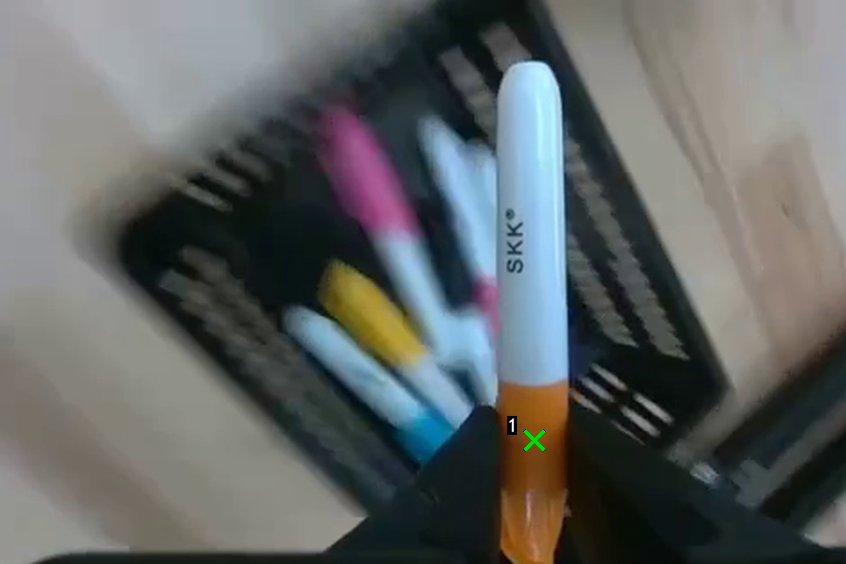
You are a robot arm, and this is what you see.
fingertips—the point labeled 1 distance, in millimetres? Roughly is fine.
Distance is 15 mm.
